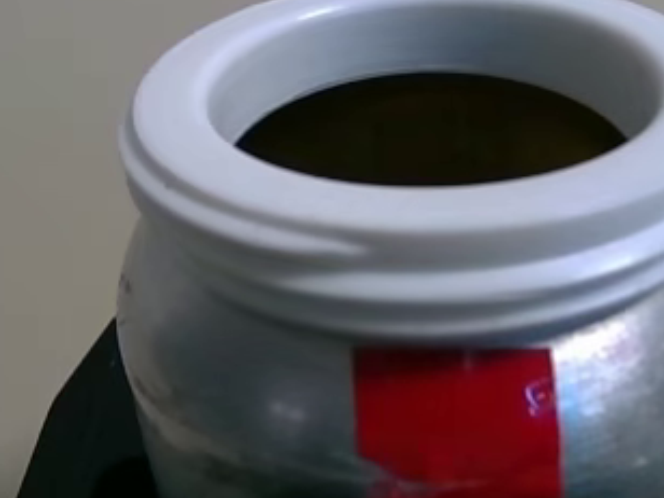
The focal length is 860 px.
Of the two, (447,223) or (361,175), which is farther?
(361,175)

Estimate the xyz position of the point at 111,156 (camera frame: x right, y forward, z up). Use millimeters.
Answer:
(-57, 221, 24)

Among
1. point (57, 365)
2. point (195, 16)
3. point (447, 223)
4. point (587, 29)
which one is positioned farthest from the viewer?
point (195, 16)

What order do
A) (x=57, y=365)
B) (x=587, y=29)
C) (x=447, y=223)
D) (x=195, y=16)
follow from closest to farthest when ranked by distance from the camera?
(x=447, y=223) → (x=587, y=29) → (x=57, y=365) → (x=195, y=16)

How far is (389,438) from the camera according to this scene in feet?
0.22

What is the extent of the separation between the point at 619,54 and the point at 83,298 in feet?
0.45

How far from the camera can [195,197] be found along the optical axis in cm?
7.0

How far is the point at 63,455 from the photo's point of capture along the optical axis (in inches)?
3.28

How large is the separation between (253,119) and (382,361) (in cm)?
3.6

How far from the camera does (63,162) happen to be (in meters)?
0.22

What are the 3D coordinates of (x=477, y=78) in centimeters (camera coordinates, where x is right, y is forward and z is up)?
(1.7, 9.6, 1.9)

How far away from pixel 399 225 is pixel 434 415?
0.050 ft

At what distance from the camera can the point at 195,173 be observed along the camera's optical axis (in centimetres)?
7.0

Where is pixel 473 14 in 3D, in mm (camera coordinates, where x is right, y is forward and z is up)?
(16, 93, 26)

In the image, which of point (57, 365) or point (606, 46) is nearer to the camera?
point (606, 46)

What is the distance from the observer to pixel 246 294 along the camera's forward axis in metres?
0.07

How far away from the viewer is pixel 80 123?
23.1 centimetres

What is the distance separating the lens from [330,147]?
0.10m

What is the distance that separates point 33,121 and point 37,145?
0.01 m

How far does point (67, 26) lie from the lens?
0.27 meters

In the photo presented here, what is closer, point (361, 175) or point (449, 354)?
point (449, 354)
